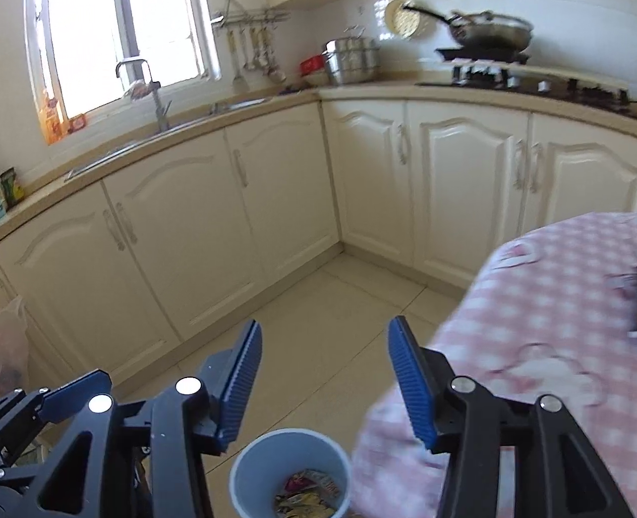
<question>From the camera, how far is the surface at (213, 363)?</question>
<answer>9.3cm</answer>
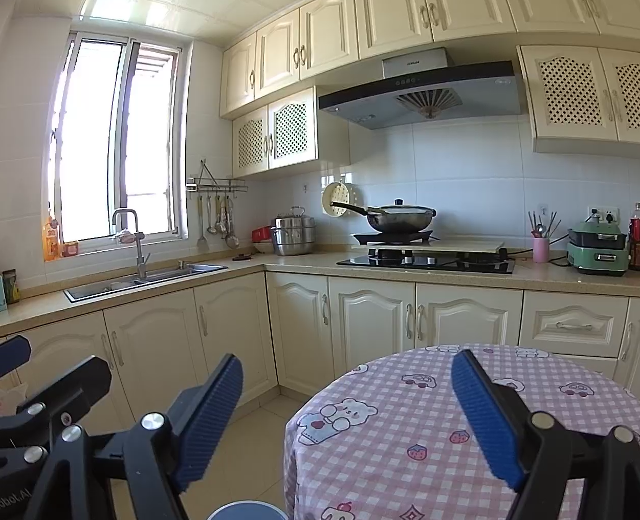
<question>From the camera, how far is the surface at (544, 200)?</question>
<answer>123.1cm</answer>
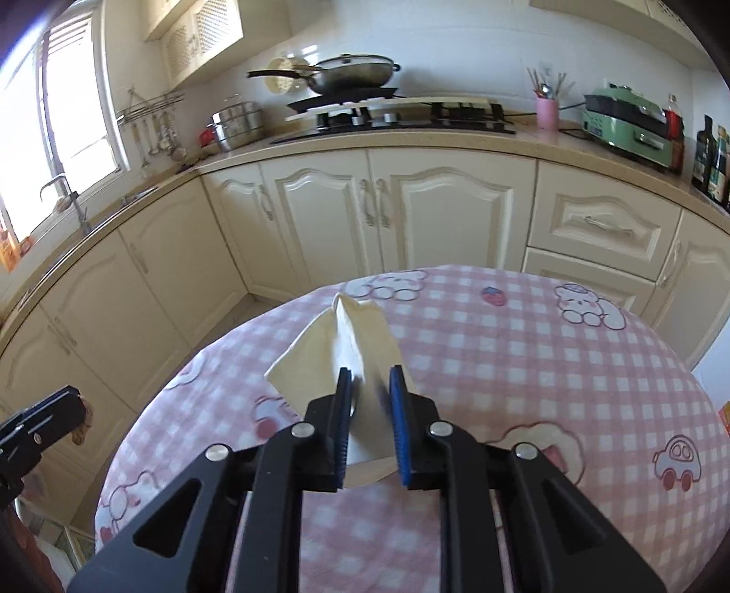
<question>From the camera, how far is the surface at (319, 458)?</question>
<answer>6.9cm</answer>
